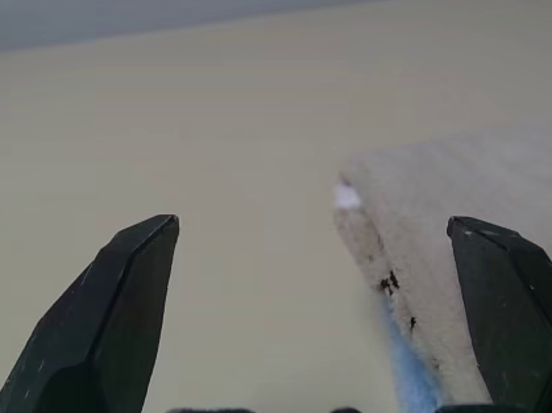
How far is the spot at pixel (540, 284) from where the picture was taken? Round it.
4 inches
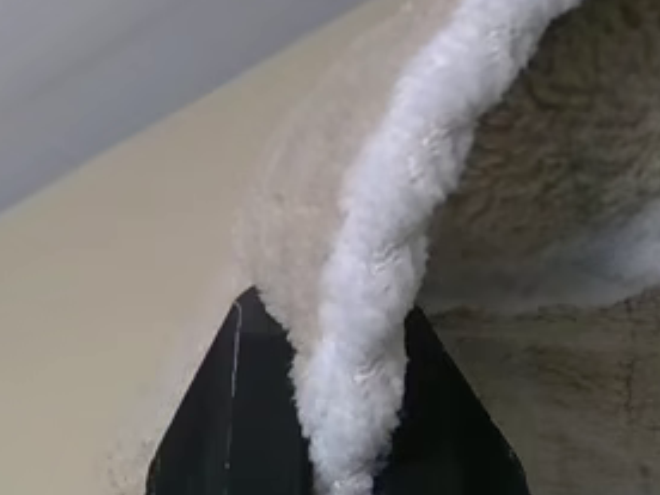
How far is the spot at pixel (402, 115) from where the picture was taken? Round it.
4 inches
